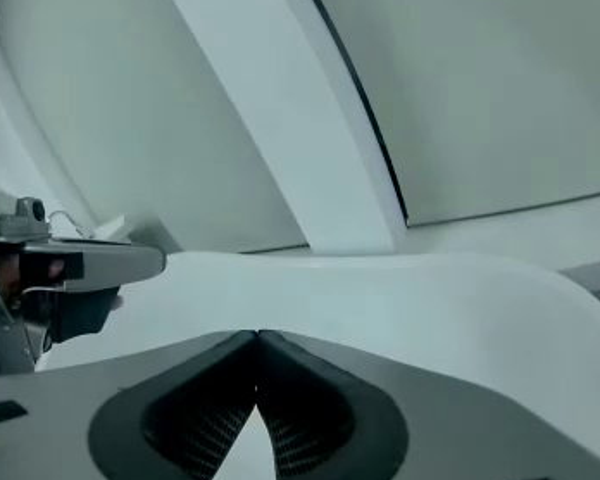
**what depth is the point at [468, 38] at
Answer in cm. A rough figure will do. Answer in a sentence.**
Seen from the camera, the point at [468, 38] lies at a depth of 41 centimeters.

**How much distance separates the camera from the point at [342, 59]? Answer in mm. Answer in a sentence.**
From the lens, the point at [342, 59] is about 516 millimeters away.

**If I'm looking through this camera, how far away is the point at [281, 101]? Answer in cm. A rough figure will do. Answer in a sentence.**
The distance between the lens and the point at [281, 101] is 46 centimeters.

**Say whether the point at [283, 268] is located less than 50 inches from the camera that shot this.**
yes

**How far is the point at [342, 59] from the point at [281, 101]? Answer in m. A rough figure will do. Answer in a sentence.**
The direct distance between the point at [342, 59] and the point at [281, 101] works out to 0.20 meters.

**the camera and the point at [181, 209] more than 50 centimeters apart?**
yes

